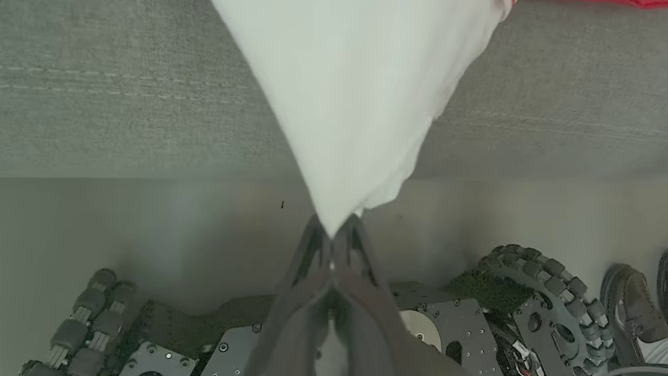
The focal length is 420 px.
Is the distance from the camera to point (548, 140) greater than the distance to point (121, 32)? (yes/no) Yes.
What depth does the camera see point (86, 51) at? Depth: 0.147 metres.
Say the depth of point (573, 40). 0.220 metres or so.
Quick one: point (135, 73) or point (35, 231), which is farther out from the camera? Point (35, 231) lies farther out.
